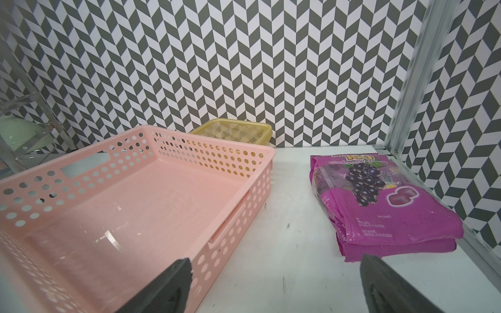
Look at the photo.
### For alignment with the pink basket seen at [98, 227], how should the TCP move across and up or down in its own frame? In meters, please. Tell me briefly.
Move 0.246 metres left and 0.119 metres down.

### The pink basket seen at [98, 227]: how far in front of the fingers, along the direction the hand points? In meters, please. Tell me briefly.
0.133 metres.

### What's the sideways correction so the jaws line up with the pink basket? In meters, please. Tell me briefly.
0.246 metres left, more or less.

